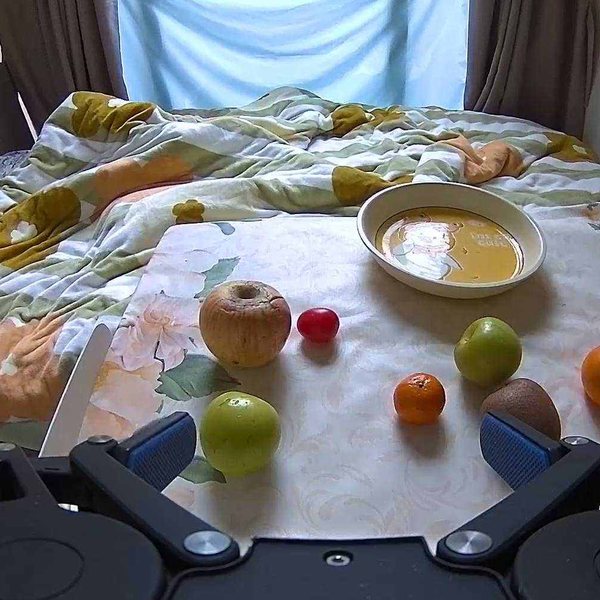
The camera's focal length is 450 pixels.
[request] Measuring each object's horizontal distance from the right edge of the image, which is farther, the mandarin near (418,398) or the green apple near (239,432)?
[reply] The green apple
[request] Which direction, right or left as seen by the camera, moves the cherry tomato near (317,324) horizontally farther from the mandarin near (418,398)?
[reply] Left
